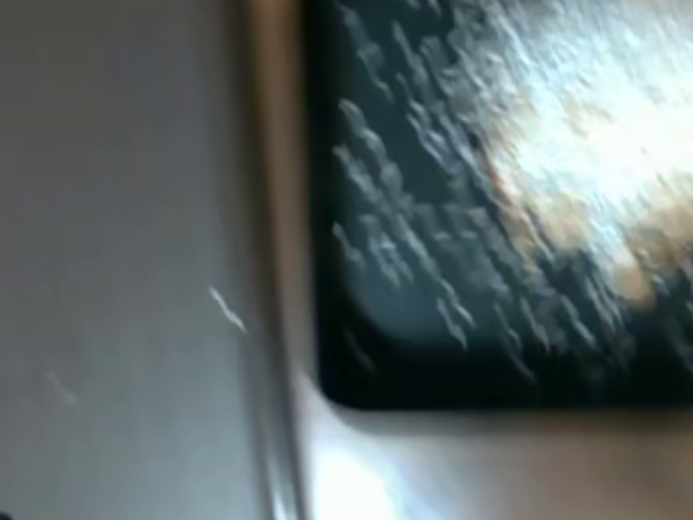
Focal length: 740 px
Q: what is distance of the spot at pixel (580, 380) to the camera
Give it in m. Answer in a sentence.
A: The z-distance from the camera to the spot at pixel (580, 380) is 0.281 m.
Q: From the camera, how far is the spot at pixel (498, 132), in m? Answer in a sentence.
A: The z-distance from the camera to the spot at pixel (498, 132) is 0.277 m.
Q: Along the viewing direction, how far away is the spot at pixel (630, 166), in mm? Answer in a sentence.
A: The camera sees the spot at pixel (630, 166) at a depth of 270 mm.
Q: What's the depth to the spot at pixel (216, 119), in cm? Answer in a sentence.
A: The camera sees the spot at pixel (216, 119) at a depth of 29.2 cm.
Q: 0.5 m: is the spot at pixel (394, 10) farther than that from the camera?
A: Nope
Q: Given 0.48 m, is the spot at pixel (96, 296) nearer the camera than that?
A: Yep
